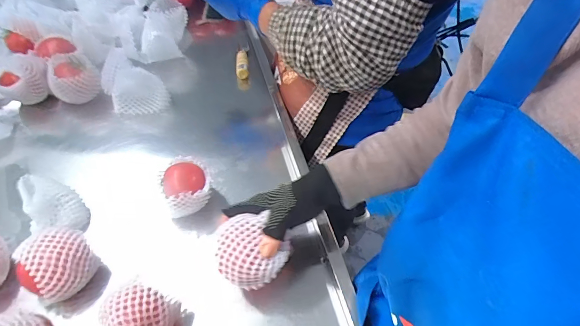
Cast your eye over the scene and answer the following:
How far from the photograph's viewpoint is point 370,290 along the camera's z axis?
372mm

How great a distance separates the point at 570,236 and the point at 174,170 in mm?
460

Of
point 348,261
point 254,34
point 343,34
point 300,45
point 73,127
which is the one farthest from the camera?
point 348,261

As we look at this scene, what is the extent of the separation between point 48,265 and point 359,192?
0.377 metres

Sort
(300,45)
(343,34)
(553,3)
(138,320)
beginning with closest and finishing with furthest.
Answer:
(553,3) → (138,320) → (343,34) → (300,45)

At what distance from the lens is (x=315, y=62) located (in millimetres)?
474

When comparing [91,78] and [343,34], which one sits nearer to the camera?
[343,34]

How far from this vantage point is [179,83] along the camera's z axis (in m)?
0.735

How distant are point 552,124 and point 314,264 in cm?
47.5

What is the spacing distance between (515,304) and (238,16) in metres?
0.595

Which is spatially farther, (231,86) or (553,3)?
(231,86)

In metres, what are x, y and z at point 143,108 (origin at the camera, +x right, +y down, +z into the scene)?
(-0.280, -0.103, 0.648)

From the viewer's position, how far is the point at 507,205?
7.23 inches

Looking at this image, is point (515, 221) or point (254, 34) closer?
point (515, 221)

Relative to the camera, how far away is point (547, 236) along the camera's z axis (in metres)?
0.165

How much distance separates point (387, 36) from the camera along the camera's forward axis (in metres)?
0.418

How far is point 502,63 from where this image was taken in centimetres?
18.6

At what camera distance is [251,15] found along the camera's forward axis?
0.592 m

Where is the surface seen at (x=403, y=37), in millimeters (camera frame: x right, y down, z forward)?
(143, -158, 426)

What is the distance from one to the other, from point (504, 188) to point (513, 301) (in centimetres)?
5.8

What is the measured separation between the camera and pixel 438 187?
8.82 inches

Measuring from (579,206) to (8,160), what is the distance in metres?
0.759

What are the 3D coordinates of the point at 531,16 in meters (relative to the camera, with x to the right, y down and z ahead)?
(0.129, -0.078, 0.181)
